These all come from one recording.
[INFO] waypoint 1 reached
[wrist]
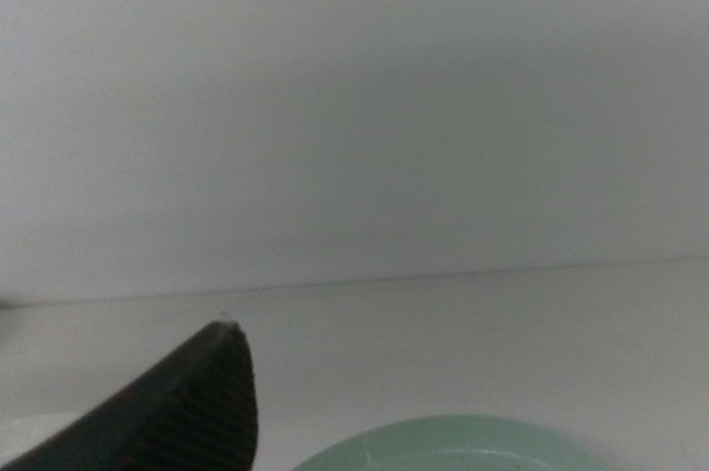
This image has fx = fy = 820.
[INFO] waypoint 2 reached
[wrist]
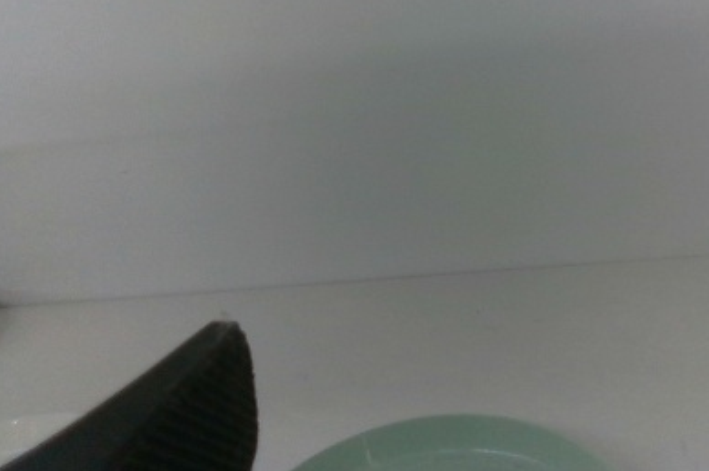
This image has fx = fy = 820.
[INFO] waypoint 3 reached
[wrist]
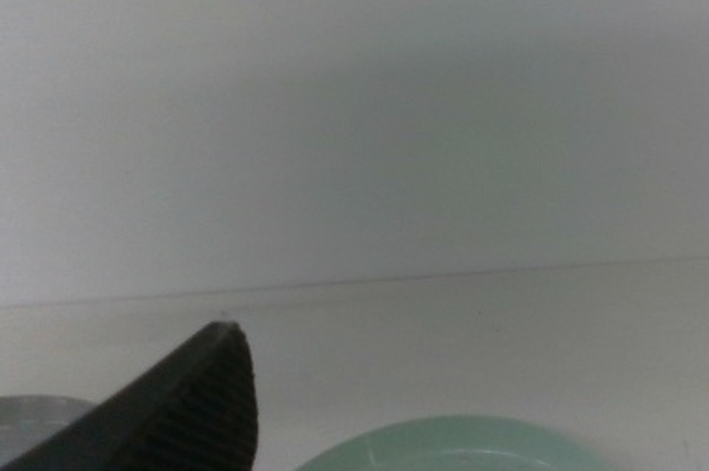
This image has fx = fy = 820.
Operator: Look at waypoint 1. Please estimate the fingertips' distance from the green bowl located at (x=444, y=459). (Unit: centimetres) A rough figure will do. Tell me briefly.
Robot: 34 cm away.
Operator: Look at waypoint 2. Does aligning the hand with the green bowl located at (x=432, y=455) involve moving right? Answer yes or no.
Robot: no
